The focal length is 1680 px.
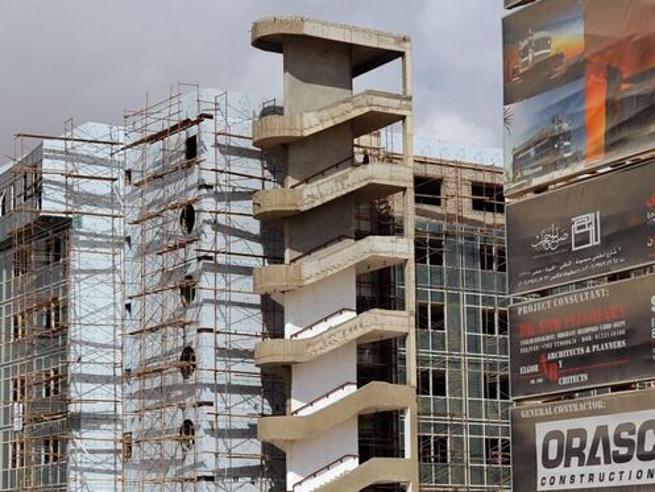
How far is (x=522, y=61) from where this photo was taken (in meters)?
49.1

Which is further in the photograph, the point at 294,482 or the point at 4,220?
the point at 4,220

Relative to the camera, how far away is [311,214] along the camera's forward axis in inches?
2444

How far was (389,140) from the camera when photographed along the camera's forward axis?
223 ft

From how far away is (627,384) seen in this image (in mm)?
44265

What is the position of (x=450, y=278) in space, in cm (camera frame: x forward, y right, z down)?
(6754, 492, 132)

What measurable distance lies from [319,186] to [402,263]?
4.39 m

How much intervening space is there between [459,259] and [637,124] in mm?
24471

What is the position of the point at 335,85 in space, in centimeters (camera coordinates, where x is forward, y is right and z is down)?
(6343, 30, -606)

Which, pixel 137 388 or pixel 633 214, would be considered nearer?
pixel 633 214

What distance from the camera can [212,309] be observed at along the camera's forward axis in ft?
203

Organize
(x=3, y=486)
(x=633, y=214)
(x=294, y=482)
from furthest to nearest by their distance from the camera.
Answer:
(x=3, y=486) → (x=294, y=482) → (x=633, y=214)

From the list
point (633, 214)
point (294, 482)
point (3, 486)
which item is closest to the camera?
point (633, 214)

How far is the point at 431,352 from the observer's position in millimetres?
66279

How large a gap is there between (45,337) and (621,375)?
105 ft

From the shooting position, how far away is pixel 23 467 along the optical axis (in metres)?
69.2

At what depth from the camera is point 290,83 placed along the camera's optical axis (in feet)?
205

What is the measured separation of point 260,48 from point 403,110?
6162 mm

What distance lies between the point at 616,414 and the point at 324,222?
2062cm

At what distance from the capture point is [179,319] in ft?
206

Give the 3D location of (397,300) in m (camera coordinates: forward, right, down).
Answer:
(64.67, 2.69, 2.08)

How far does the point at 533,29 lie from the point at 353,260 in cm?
1382

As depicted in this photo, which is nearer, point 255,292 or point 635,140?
point 635,140
